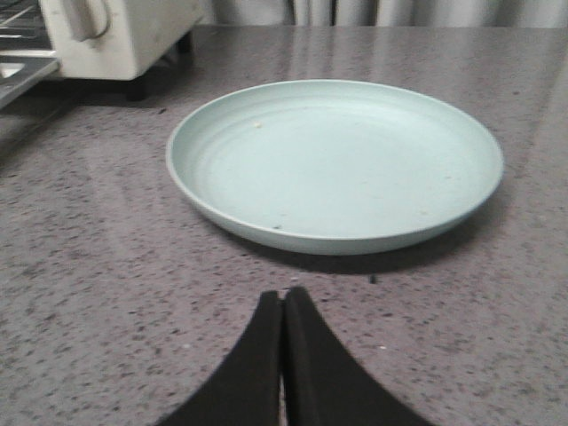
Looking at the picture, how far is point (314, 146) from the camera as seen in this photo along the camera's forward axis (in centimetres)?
31.2

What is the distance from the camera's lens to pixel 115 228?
0.792 feet

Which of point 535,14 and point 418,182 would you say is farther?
point 535,14

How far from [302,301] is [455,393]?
96 mm

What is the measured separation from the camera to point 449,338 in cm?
18.3

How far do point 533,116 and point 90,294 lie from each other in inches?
13.94

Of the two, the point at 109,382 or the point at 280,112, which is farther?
the point at 280,112

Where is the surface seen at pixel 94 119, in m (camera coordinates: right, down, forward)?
(-0.157, -0.069, 0.355)

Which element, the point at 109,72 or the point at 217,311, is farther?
the point at 109,72

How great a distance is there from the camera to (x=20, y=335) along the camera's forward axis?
18.4cm

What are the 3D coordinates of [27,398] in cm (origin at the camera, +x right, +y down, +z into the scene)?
(-9.5, 7.2, 16.1)

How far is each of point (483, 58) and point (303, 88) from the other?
0.259m

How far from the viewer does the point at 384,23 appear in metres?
0.612

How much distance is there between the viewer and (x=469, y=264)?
8.61 inches

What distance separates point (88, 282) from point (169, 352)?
0.199ft

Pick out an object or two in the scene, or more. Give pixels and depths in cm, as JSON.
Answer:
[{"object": "pale green plate", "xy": [334, 160], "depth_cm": 29.7}]

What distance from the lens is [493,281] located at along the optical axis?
20.9 centimetres

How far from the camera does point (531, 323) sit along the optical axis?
189 mm
